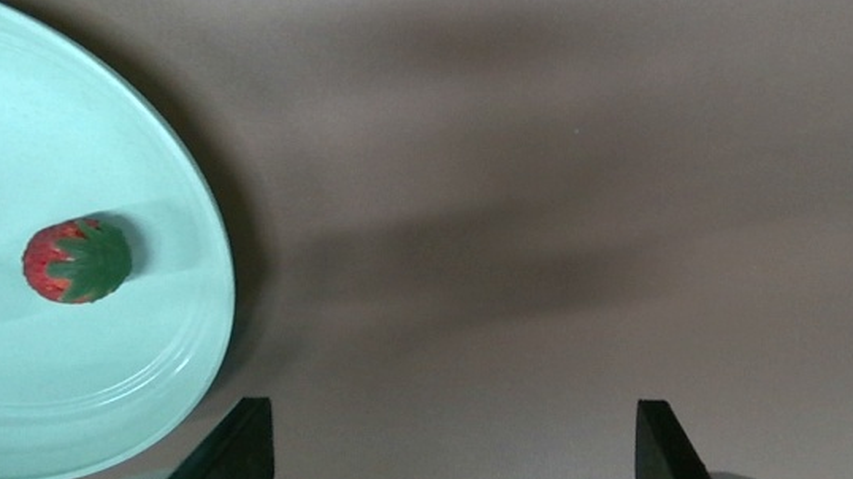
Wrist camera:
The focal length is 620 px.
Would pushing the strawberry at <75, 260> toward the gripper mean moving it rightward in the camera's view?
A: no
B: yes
B
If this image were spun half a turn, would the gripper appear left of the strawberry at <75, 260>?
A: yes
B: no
A
